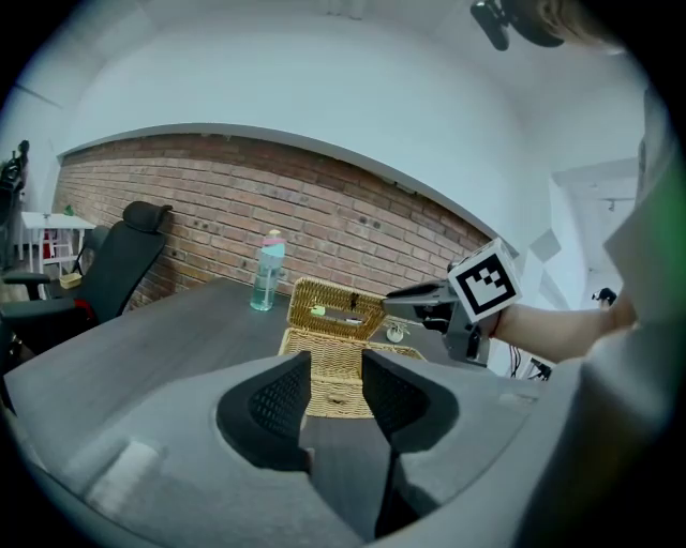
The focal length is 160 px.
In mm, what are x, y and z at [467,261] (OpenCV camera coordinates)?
(138, -11, 150)

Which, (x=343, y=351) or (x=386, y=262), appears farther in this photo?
(x=386, y=262)

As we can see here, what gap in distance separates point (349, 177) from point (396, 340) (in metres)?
0.755

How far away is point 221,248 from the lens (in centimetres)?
66.7

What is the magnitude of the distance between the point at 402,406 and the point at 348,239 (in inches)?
28.36

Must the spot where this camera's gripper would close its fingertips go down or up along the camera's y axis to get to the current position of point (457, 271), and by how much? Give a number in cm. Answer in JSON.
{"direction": "up", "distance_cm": 5.4}

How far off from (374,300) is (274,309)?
431mm

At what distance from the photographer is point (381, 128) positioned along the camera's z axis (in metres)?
0.563

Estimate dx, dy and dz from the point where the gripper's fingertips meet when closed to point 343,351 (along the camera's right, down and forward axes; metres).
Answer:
(-0.003, 0.123, 0.225)

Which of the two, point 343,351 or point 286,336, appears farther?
point 343,351

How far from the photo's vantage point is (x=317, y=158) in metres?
0.674

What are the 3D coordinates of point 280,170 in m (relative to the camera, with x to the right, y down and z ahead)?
(-0.285, -0.476, 0.659)

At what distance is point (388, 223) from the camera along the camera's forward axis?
76.8cm

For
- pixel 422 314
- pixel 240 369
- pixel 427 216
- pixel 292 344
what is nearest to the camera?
pixel 240 369

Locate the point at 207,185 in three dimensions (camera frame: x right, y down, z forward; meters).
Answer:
(-0.665, -0.430, 0.610)

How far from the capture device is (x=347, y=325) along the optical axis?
31.8cm

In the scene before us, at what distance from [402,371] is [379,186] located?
0.830 m

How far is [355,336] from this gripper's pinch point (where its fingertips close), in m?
0.243

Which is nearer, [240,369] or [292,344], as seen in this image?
[240,369]

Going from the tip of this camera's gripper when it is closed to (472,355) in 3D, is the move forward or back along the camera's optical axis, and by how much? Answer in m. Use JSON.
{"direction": "forward", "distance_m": 0.067}

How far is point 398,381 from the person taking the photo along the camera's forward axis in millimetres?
73

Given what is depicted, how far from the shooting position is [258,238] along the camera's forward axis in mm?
689

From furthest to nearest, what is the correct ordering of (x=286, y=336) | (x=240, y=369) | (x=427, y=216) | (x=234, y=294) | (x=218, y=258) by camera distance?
(x=427, y=216)
(x=218, y=258)
(x=234, y=294)
(x=286, y=336)
(x=240, y=369)

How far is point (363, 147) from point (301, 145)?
0.886 feet

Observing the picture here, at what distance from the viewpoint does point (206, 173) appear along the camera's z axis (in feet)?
1.964

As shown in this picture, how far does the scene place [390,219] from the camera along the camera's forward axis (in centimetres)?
76.7

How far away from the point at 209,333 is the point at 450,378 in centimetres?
44.8
